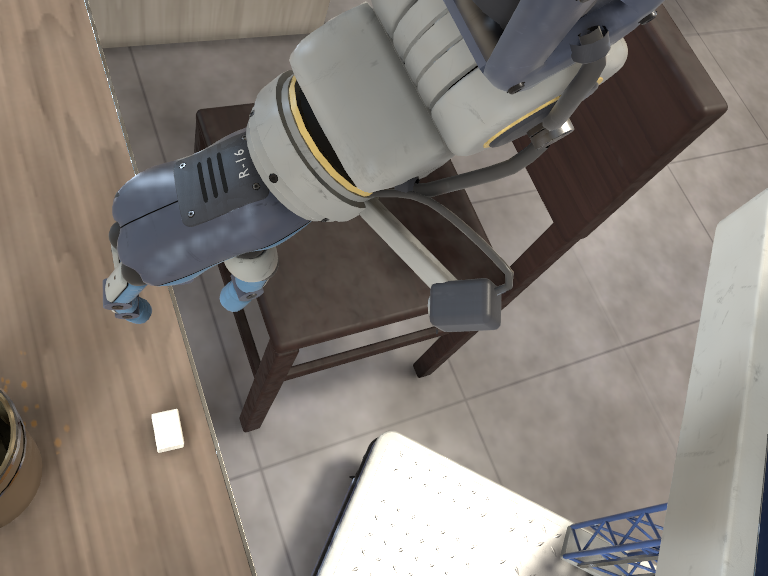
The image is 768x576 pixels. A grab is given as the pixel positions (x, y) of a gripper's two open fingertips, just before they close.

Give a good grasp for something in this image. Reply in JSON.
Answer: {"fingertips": [[138, 439], [197, 426]]}

